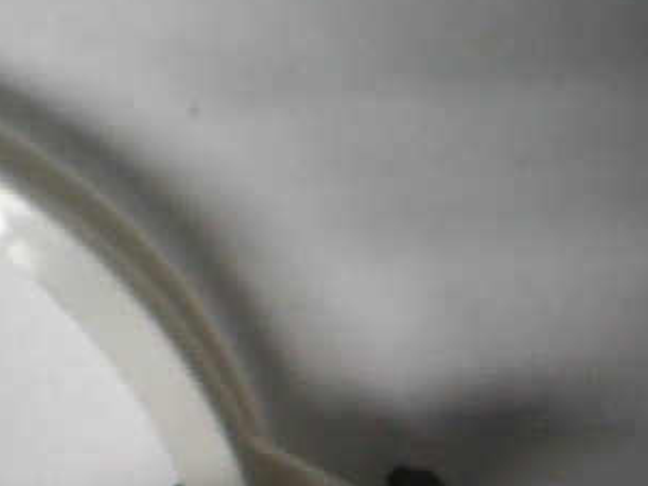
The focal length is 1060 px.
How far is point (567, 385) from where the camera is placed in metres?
0.131

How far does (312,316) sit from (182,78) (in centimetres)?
3.3

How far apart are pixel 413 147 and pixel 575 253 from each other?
0.023 metres

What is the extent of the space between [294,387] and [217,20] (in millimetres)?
46

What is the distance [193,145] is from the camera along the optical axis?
12.8 centimetres

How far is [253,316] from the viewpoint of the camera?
13.1 cm

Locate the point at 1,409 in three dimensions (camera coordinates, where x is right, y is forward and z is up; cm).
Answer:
(-4.1, 13.3, -2.1)

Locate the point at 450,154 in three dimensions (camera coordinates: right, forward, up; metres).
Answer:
(0.015, 0.128, 0.011)

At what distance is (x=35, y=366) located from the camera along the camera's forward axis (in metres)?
0.133

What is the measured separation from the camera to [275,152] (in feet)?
0.420

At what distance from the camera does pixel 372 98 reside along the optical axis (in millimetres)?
127

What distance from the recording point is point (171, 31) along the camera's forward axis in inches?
4.97

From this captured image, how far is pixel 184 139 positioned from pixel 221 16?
0.015 m

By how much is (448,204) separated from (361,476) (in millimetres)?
36

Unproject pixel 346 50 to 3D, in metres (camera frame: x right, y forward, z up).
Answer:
(0.003, 0.126, 0.023)

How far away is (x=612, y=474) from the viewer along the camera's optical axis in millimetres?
132

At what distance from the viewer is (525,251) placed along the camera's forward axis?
12.9cm

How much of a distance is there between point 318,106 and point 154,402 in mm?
41
